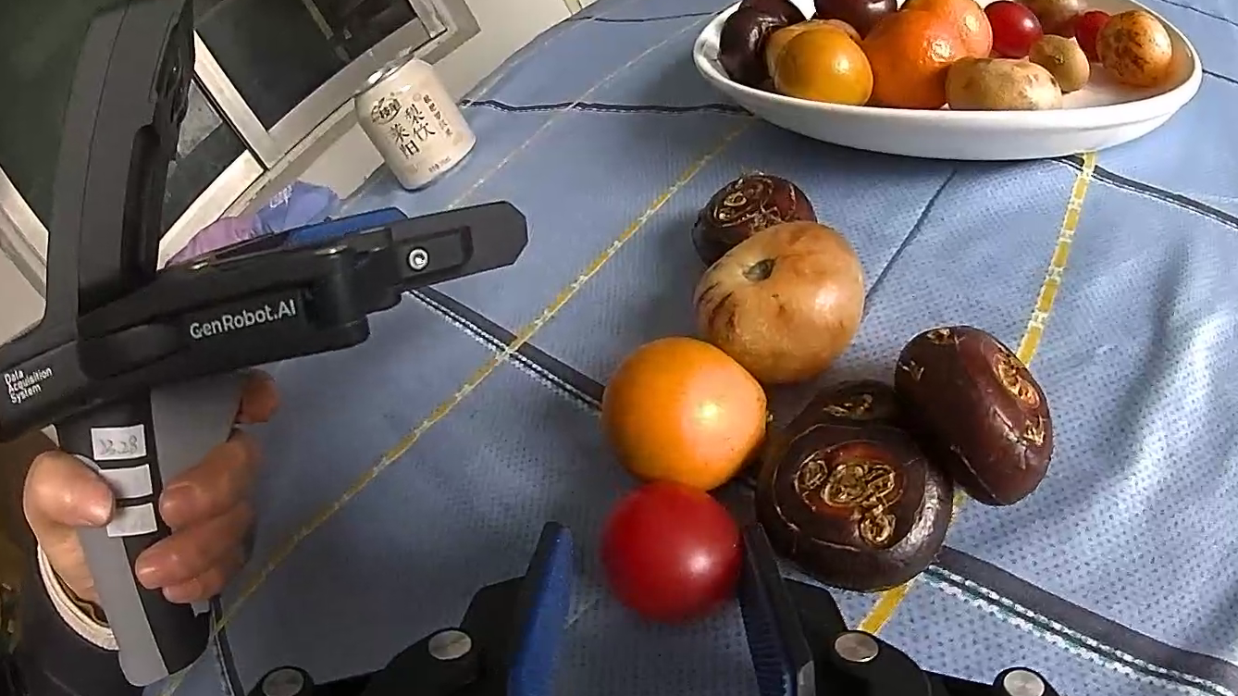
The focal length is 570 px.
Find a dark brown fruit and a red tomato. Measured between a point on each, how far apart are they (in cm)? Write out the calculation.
Dark brown fruit: at (974, 404), depth ≈ 10.0 cm
Red tomato: at (671, 547), depth ≈ 10.9 cm
Offset across the image ≈ 6.6 cm
Depth offset = 10.9 - 10.0 = 0.9 cm
Total distance = √(offset across the image² + depth offset²) = √(6.6² + 0.9²) = 6.7 cm
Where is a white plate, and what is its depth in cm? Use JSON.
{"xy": [1108, 112], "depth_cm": 12.1}
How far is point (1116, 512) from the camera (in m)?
0.098
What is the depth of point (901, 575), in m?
0.102
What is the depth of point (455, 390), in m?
0.208
